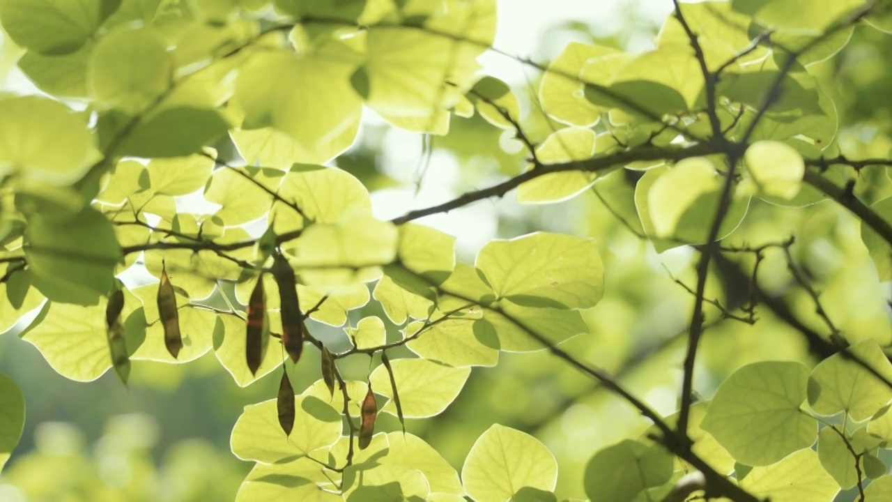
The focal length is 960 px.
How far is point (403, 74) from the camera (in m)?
0.560
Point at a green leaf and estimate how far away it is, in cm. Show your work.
Position in the image: (544, 270)
Opposite edges: (477, 263), (603, 277)
Size in pixels = sqrt((603 - 477)^2 + (277 - 263)^2) = 127 px
Physical size ≈ 9.0 cm
Depth = focal length * physical size / size in pixels = 960 * 9.0 / 127 = 68.0 cm
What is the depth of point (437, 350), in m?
0.733
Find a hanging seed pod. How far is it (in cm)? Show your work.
Position in the image: (289, 307)
Opposite edges: (280, 253), (296, 362)
Size in pixels = sqrt((296 - 280)^2 + (362 - 253)^2) = 110 px
Physical size ≈ 7.1 cm
Depth = focal length * physical size / size in pixels = 960 * 7.1 / 110 = 62.0 cm
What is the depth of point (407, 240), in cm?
63.9
